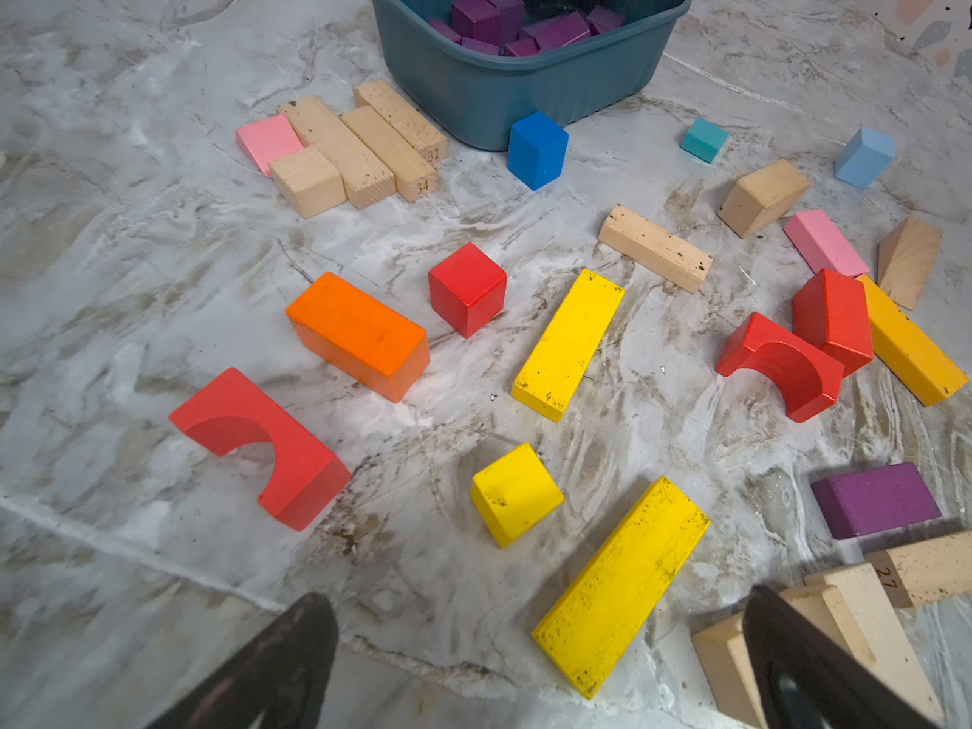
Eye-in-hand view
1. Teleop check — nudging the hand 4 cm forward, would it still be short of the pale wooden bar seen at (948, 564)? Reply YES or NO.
YES
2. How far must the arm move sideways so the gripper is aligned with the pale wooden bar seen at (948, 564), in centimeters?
20.2 cm to the right, roughly.
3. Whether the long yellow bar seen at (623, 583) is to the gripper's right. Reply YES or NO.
YES
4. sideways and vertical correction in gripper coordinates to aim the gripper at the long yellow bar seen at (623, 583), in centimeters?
It's 3.4 cm to the right and 5.9 cm down.
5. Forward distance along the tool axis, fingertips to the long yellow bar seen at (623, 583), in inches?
2.1 in ahead.
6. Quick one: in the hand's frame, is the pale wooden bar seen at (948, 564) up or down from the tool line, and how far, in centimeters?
Move the gripper 8.0 cm down.
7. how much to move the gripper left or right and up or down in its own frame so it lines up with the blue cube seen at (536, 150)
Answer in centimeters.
The in-plane displacement from the gripper axis to the blue cube seen at (536, 150) amounts to 0.2 cm to the left and 9.0 cm up.
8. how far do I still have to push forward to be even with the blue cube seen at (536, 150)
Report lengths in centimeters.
23.3 cm in the pointing direction.
